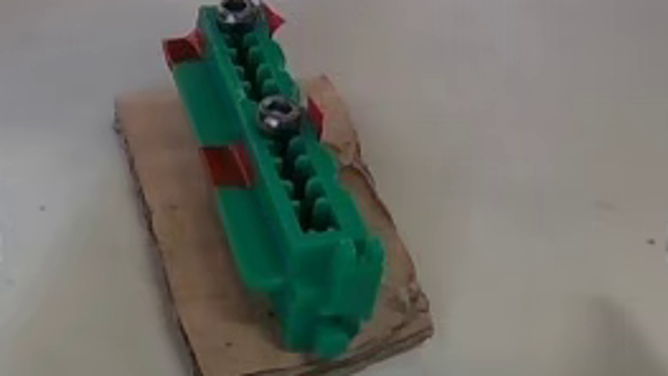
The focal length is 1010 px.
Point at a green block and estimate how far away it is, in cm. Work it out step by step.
Position in the image: (306, 252)
Edges: (219, 205), (329, 152)
Size in pixels = √((329 - 219)² + (205 - 152)²) = 122 px
Actual size ≈ 1.3 cm
Distance from the camera = focal length · actual size / size in pixels = 1010 · 1.3 / 122 = 10.8 cm
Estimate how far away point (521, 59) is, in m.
0.149
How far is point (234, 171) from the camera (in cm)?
11.4
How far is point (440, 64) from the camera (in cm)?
14.7
